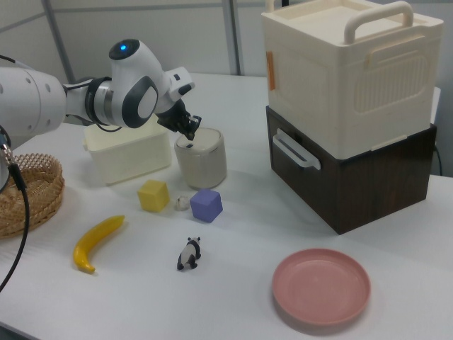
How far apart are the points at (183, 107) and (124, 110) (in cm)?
21.6
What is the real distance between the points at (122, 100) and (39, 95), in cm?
21.5
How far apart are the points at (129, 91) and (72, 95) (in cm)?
11.9
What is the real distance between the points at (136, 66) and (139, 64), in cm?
0.8
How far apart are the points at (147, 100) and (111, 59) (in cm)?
11.0
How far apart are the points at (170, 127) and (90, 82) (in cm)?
27.1
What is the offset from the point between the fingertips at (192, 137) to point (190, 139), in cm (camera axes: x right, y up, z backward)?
-0.5, -0.7, 1.2
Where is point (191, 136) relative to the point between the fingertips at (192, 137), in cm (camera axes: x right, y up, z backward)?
0.0, 0.0, 2.1
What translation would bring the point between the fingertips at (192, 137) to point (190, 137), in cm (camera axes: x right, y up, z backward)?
-0.4, -0.3, 2.0
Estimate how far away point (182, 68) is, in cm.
102.6
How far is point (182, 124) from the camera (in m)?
1.10
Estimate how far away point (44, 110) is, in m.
0.68
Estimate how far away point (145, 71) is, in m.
0.90
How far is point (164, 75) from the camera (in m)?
0.97
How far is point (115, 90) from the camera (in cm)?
88.2
